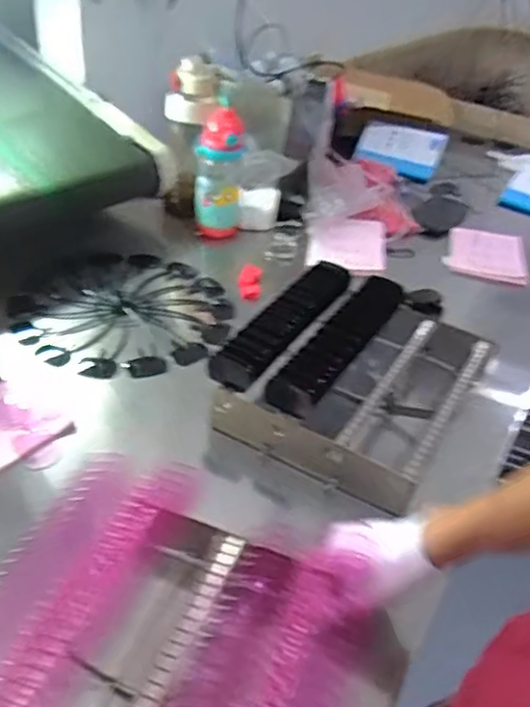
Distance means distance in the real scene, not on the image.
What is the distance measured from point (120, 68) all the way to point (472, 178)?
78.2cm

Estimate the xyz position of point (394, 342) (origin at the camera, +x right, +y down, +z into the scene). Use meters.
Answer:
(0.181, -0.012, 0.953)

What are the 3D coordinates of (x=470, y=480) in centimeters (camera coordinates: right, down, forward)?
(30.2, 19.2, 98.3)

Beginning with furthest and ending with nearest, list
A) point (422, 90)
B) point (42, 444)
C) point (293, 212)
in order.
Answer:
point (422, 90)
point (293, 212)
point (42, 444)

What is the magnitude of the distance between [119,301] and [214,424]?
31.9cm

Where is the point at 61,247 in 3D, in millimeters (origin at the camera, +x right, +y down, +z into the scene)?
(-347, -177, 1081)

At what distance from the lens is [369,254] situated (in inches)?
46.67

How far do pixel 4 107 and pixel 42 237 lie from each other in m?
0.258

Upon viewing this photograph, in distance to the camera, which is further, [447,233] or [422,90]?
[422,90]

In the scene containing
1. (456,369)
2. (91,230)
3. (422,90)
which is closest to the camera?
(456,369)

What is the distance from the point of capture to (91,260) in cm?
107.7

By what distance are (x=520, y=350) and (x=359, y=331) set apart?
2.090 meters

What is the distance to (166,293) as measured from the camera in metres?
1.033

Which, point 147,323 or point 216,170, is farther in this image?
point 216,170

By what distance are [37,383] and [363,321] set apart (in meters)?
0.422

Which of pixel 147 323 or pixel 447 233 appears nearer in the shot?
pixel 147 323

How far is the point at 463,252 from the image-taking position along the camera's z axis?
4.000 ft

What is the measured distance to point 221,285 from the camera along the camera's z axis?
109.6 centimetres

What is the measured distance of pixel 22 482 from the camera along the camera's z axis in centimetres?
67.4

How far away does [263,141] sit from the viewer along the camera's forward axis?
1.226 metres

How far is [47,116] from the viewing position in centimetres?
114.2

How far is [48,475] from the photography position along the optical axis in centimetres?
68.9

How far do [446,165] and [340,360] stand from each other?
3.089 feet
